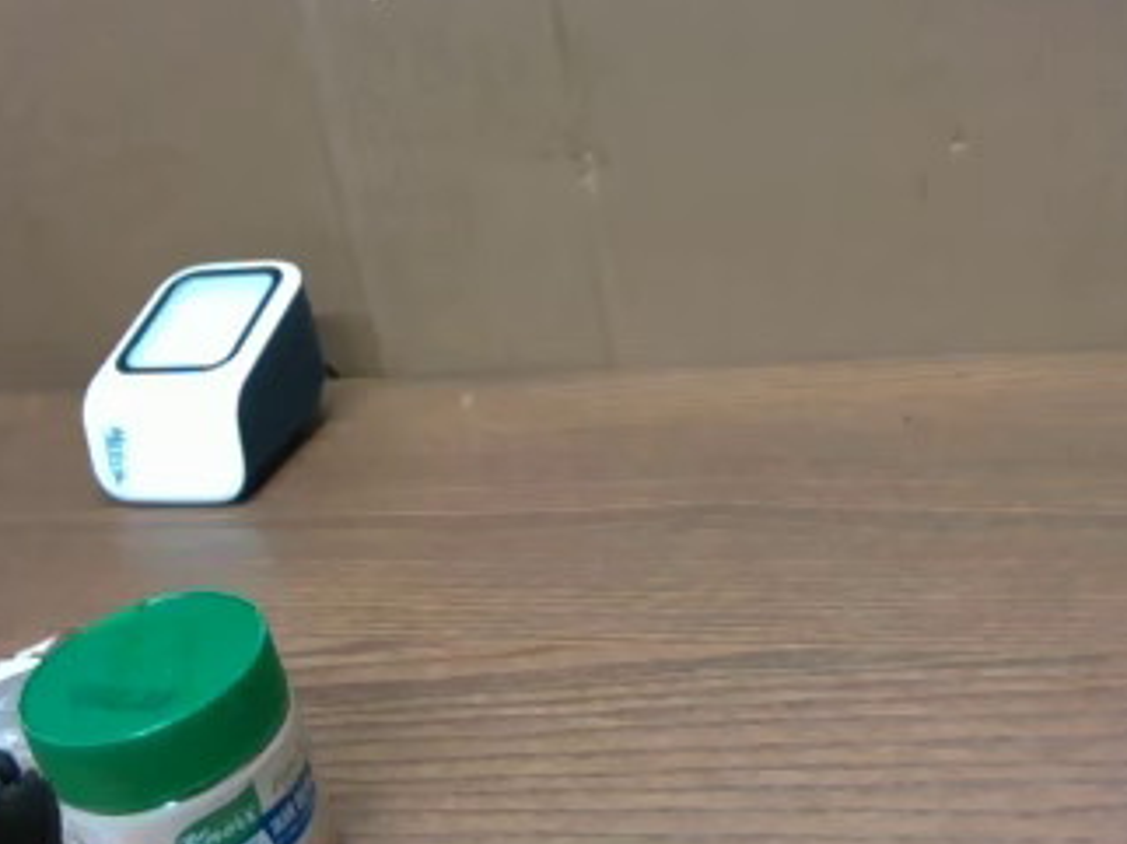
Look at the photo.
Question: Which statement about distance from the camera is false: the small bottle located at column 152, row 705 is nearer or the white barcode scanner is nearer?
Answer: the white barcode scanner is nearer

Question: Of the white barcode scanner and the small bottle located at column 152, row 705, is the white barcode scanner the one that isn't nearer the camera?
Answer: yes

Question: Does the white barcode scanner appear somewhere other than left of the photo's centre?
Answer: no

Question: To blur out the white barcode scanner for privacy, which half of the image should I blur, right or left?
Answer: left

